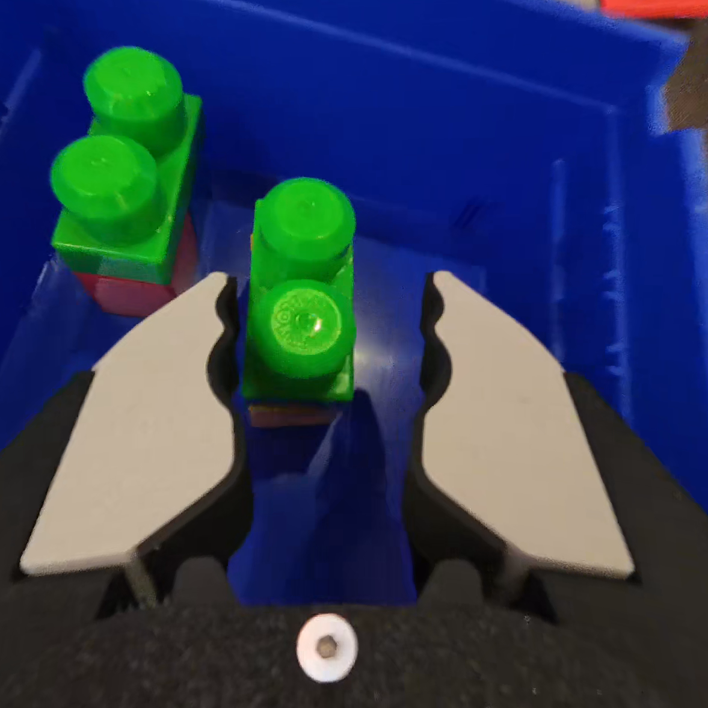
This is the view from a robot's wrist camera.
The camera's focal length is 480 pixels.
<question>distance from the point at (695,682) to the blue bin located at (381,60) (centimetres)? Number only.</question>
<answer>17.0</answer>
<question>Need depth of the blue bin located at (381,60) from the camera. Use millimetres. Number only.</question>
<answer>156</answer>
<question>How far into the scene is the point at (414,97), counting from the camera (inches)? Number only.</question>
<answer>6.6</answer>
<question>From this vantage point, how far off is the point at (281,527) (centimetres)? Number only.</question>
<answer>18.2</answer>
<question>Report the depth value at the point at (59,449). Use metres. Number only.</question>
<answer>0.075</answer>
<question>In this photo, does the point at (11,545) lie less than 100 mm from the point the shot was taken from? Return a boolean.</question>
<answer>true</answer>
